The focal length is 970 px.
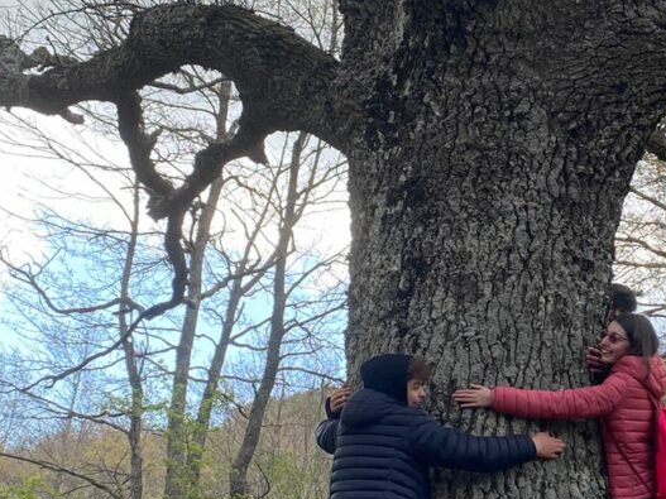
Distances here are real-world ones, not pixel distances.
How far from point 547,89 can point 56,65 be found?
147 inches

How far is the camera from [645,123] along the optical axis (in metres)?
4.57

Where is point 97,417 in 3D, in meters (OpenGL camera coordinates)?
(-3.53, -2.56, -15.18)

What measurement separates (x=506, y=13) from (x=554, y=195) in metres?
0.90

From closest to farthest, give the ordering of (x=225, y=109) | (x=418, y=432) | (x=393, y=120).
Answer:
(x=418, y=432) → (x=393, y=120) → (x=225, y=109)

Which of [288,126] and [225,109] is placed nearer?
[288,126]

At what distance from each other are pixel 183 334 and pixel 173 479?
6.38 metres

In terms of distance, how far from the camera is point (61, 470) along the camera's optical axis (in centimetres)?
1362

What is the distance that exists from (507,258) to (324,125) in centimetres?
137

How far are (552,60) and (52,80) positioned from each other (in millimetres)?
3397

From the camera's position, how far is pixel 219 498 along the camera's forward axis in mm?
13259

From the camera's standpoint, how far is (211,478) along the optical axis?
14740 mm

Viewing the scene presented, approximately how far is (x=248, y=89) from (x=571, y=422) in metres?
2.59

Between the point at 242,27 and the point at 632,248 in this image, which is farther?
the point at 632,248

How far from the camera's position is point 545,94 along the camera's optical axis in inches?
175

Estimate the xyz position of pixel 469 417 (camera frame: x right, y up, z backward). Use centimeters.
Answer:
(58, -71, -406)

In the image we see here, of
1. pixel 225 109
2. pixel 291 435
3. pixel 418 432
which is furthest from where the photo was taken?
pixel 291 435

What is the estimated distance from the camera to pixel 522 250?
14.0 feet

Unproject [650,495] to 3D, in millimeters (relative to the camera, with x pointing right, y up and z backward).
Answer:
(1409, -1099, -4162)

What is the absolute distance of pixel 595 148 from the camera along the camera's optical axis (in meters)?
4.46

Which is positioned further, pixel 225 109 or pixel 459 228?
pixel 225 109

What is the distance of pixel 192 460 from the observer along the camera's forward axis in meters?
12.7

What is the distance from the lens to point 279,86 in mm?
5296
